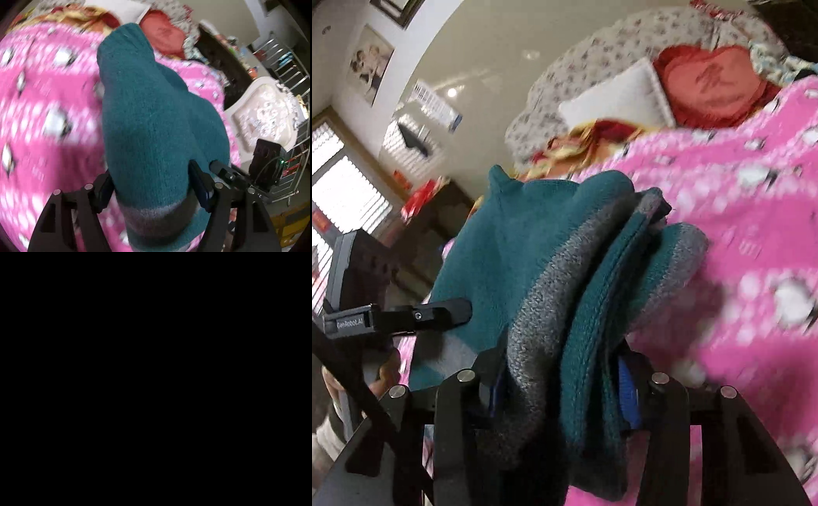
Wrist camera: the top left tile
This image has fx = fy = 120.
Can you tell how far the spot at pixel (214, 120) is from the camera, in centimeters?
16.1
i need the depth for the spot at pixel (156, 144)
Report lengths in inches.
2.9
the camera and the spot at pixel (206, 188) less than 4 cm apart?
No
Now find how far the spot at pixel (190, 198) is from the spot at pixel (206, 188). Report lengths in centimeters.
2.4
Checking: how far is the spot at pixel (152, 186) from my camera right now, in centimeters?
6.8
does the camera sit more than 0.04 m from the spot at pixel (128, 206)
Yes
